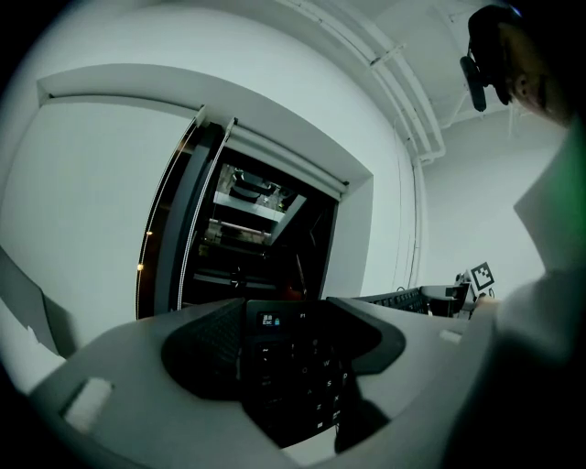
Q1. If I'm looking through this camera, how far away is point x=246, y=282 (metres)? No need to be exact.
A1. approx. 1.03 metres

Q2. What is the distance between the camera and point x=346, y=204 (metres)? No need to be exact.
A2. approx. 0.79 metres

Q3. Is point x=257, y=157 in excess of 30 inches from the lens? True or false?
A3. false

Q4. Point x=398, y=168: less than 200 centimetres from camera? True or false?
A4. true

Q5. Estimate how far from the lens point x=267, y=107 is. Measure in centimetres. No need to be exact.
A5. approx. 40 centimetres

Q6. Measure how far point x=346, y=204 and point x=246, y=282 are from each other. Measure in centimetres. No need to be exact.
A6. approx. 92 centimetres

